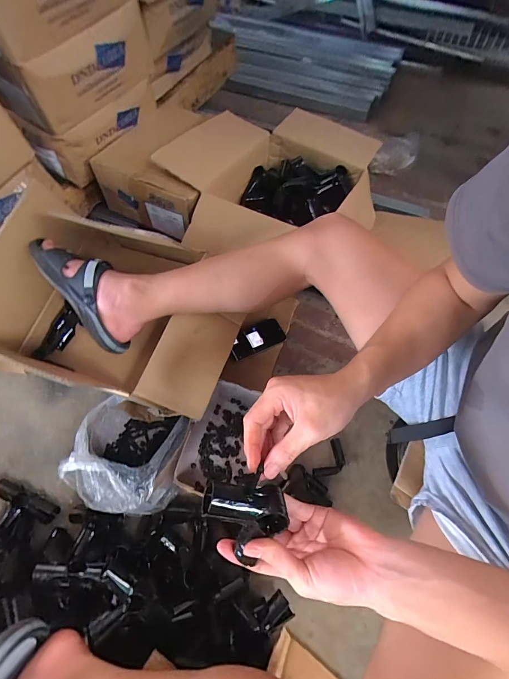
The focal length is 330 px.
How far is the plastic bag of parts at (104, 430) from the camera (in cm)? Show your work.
Edge pixels: (61, 462), (173, 498)
Actual size across the view ≈ 22.6 cm
Apparent size = sqrt((173 - 61)^2 + (498 - 462)^2) = 118 px
Distance from the camera = focal length * actual size / apparent size = 330 * 22.6 / 118 = 63.2 cm
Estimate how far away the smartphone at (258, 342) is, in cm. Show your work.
Edge pixels: (230, 356), (285, 334)
Actual size across the view ≈ 14.6 cm
Apparent size = sqrt((285 - 230)^2 + (356 - 334)^2) = 59 px
Distance from the camera = focal length * actual size / apparent size = 330 * 14.6 / 59 = 81.7 cm
